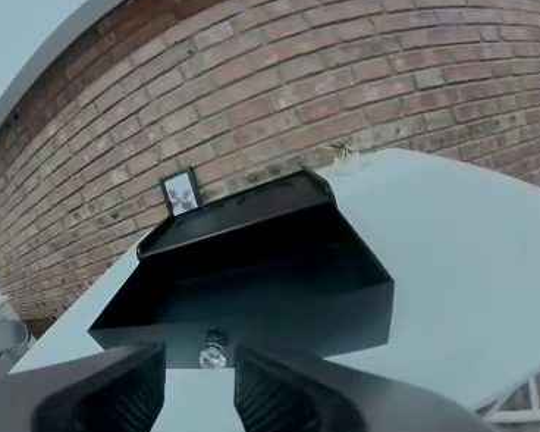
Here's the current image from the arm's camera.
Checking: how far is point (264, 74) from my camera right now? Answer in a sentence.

It's about 55.0 centimetres away.

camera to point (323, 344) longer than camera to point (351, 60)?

no

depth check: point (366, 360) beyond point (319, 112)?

no

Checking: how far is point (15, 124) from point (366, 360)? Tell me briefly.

About 121.1 centimetres, straight-line.

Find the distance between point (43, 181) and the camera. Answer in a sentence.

I'd say 57.8 centimetres.

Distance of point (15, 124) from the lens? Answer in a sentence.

Its depth is about 48.4 centimetres.

